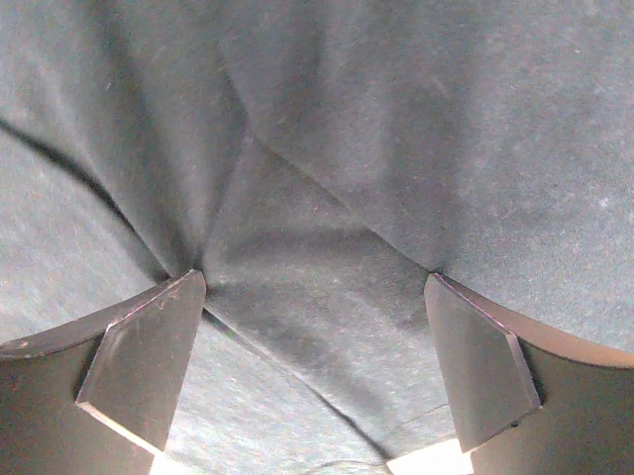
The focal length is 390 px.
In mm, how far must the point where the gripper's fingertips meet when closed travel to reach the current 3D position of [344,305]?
16

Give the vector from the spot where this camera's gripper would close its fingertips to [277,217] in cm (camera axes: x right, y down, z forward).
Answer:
(-1.1, -2.5, -1.6)

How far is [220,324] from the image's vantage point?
164 mm

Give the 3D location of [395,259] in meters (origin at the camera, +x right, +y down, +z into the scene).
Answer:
(0.028, 0.008, 0.139)

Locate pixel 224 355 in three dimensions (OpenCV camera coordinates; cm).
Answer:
(-4.3, 5.4, 17.7)

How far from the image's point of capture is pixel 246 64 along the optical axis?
11.0 centimetres

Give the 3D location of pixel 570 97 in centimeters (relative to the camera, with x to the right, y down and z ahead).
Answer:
(7.3, -4.0, 11.1)

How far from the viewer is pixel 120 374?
0.090 metres

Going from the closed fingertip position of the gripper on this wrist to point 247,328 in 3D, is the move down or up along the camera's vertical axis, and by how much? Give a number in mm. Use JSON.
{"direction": "down", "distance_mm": 19}

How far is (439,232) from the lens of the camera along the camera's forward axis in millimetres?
131

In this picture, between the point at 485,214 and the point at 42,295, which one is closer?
the point at 485,214

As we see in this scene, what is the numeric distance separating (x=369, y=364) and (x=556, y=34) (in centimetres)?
13.7

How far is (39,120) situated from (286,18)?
0.084 m

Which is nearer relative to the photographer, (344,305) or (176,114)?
(176,114)

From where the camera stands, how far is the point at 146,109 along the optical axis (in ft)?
0.392

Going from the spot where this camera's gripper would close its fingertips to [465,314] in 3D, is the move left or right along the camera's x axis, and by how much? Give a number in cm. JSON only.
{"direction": "right", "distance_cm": 4.5}

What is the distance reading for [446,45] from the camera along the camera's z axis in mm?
105

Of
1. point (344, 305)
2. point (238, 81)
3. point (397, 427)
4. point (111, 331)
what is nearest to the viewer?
point (111, 331)

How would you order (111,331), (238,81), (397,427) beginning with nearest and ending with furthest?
(111,331)
(238,81)
(397,427)

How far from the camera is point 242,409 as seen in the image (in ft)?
0.663

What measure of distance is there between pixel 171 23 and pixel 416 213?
0.299 feet

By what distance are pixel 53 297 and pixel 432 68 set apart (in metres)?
0.168

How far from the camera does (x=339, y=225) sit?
0.133 metres

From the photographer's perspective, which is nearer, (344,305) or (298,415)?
(344,305)

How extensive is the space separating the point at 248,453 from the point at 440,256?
17.3cm

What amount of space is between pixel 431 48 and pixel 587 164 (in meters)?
0.061

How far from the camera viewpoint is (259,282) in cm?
14.5
